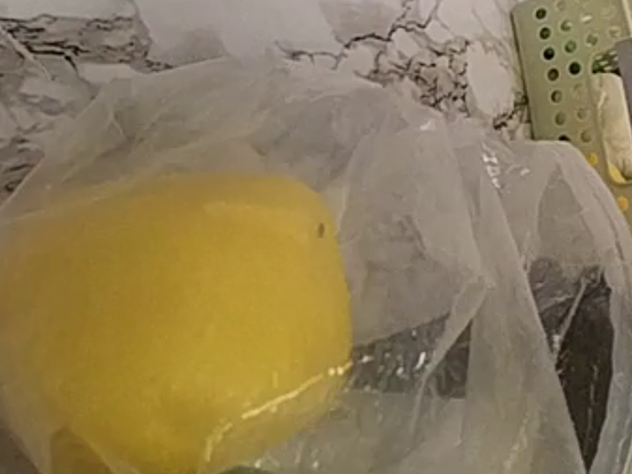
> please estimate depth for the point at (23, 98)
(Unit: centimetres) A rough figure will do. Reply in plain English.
The depth of the point at (23, 98) is 14 centimetres.
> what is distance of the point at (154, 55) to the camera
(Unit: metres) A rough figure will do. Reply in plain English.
The distance from the camera to the point at (154, 55) is 0.17 metres.
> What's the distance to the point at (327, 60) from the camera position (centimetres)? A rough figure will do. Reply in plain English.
The range from the camera to the point at (327, 60) is 23 centimetres.
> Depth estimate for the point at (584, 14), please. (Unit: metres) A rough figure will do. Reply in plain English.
The distance from the camera to the point at (584, 14) is 0.36 metres.
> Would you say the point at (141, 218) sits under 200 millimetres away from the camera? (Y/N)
Y
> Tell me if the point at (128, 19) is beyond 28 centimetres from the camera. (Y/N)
N
